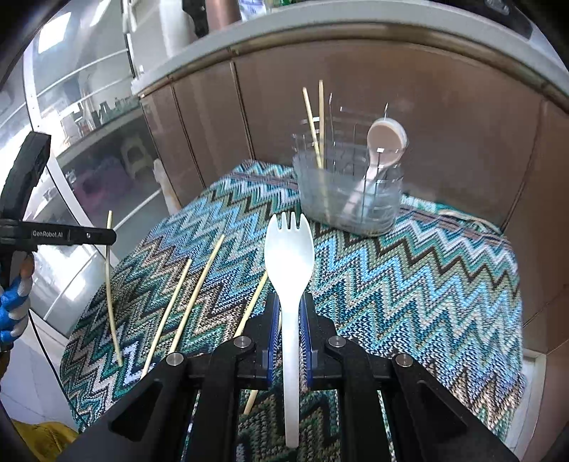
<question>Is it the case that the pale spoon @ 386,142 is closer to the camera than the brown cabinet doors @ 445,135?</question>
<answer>Yes</answer>
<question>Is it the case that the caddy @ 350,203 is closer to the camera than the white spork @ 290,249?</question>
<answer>No</answer>
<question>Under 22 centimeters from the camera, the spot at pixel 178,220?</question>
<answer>No</answer>
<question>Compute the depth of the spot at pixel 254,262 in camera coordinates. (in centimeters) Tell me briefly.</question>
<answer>The spot at pixel 254,262 has a depth from the camera of 28 centimeters.</answer>
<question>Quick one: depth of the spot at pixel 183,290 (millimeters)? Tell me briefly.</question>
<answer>The spot at pixel 183,290 appears at a camera distance of 259 millimeters.</answer>
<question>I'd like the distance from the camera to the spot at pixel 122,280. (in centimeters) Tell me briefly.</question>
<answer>The spot at pixel 122,280 lies at roughly 28 centimeters from the camera.</answer>
